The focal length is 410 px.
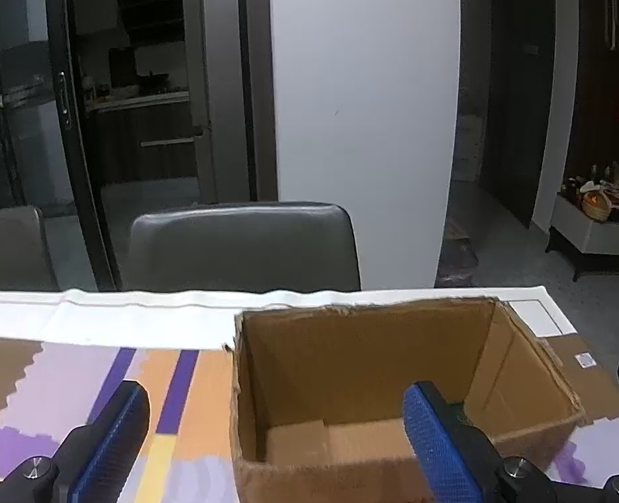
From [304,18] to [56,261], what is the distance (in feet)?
4.769

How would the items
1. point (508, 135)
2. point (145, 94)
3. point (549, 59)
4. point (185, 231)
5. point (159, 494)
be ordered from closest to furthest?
point (159, 494), point (185, 231), point (549, 59), point (508, 135), point (145, 94)

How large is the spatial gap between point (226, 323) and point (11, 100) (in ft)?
4.737

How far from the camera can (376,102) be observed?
1.226 meters

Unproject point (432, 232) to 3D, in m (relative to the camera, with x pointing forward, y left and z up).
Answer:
(1.449, -0.452, 0.072)

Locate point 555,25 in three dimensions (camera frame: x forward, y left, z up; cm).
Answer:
(196.5, -159.4, 146.2)

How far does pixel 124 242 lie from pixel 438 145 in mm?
1883

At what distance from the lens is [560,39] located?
1945 millimetres

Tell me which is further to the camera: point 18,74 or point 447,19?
point 18,74

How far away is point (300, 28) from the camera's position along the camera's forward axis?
43.55 inches

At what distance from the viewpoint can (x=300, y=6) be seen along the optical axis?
1071mm

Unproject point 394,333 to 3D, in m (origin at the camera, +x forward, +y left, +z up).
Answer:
(0.343, -0.075, -0.070)

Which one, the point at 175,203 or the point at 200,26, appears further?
the point at 175,203

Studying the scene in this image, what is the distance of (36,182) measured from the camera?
1.408 metres

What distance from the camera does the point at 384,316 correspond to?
1.093 ft

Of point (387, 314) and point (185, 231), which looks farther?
point (185, 231)

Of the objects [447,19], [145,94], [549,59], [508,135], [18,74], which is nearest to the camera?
[447,19]

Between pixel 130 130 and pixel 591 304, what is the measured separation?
11.575 ft

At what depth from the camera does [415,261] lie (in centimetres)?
150.0

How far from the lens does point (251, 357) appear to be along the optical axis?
336 millimetres

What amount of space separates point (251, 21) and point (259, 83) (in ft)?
0.667

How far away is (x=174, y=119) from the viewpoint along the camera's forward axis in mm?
3084

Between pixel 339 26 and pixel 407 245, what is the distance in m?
0.798
